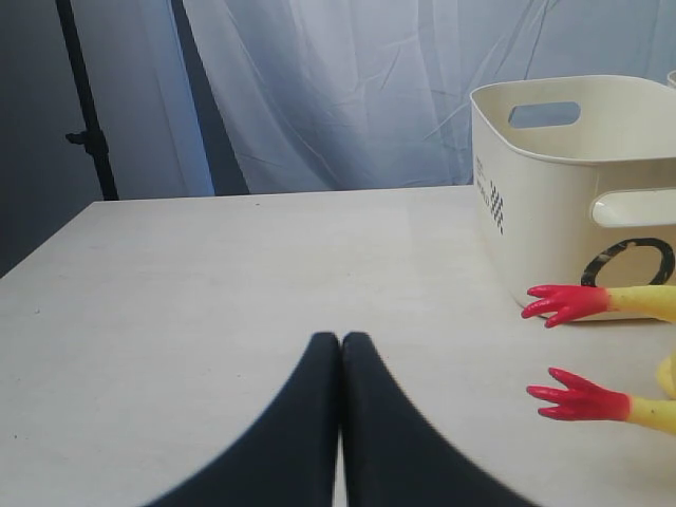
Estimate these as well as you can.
Q1. what depth is the spot at <563, 282> at
(in mm)
A1. 393 mm

Q2. Please tell me the depth of the spot at <142, 426> as seen from the camera. (in mm)
A2. 367 mm

Q3. Depth reading at the spot at <451, 68>? (in mm)
A3. 760 mm

Q4. For the log: distance between the spot at <400, 166> and the spot at <563, 282>? (in mm)
A4. 499 mm

